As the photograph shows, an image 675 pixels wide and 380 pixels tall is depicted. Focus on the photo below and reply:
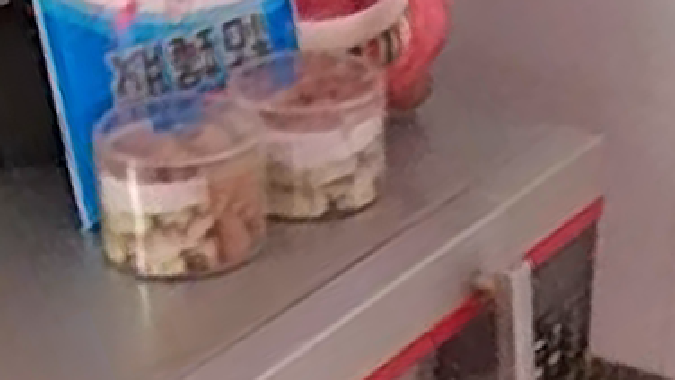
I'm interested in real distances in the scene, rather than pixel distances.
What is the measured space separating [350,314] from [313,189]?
8.2cm

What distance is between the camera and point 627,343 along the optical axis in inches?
38.91

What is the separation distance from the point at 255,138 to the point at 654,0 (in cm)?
38.5

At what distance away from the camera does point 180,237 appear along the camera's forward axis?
629mm

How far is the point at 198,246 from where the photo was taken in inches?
24.90

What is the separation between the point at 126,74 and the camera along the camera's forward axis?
675 mm

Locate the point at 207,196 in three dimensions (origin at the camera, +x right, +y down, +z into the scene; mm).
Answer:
(-56, 3, 622)

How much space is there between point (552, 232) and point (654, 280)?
257 millimetres

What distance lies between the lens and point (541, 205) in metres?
0.730

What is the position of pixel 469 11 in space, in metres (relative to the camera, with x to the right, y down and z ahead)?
(0.094, -0.127, 0.998)

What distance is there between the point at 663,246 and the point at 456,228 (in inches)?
13.06

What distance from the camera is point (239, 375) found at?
0.567 m

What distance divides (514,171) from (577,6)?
0.891ft

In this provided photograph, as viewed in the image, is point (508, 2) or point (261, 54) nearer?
point (261, 54)

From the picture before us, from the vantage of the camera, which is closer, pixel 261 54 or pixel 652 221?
pixel 261 54

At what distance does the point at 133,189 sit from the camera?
2.047 feet

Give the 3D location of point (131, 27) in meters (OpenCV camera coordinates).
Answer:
(-0.097, -0.077, 0.675)

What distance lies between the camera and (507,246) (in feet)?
2.321

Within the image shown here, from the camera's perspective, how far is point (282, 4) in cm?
73.2

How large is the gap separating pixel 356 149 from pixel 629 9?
1.122 ft
